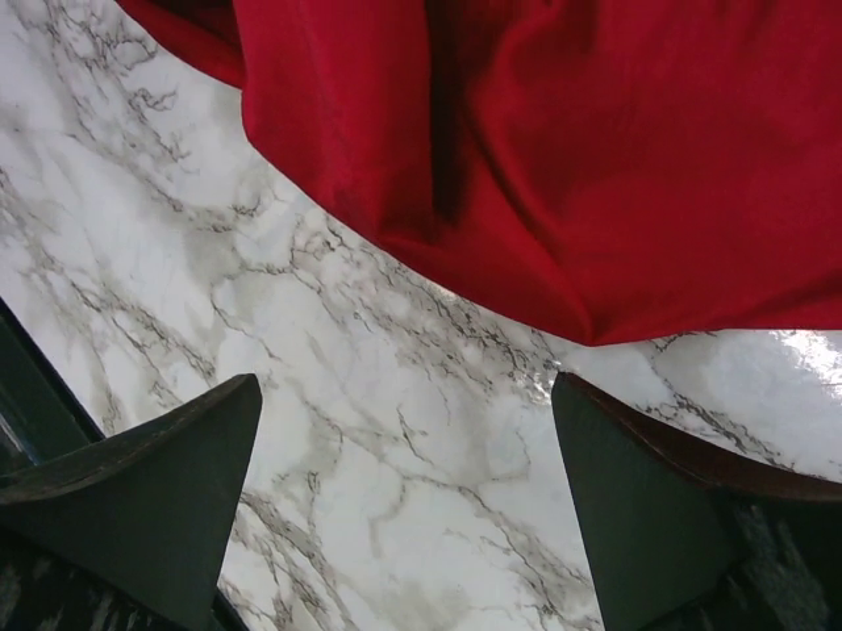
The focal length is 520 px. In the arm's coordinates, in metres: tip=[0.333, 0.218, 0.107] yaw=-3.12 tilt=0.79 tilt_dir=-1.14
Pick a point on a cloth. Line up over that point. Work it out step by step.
Cloth: at (609, 170)
Going straight down, the gripper lands at: (486, 330)
Gap right in the image ~ 0.049 m
Gap up in the image ~ 0.067 m
Image right, in the arm's axes = (cos(yaw), sin(yaw)) = (cos(-3.12), sin(-3.12)) = (-1.000, -0.022)
Image up, in the arm's axes = (-sin(yaw), cos(yaw)) = (0.022, -1.000)
Move = gap right * image right + gap up * image up = 0.049 * (-1.000, -0.022) + 0.067 * (0.022, -1.000) = (-0.048, -0.068) m
Goal = tip + move = (0.333, 0.218) + (-0.048, -0.068) = (0.285, 0.150) m
Distance to move = sqrt((-0.048)**2 + (-0.068)**2) = 0.083 m
Lined up to begin with (within 0.02 m)? 0.083 >= 0.02, so no
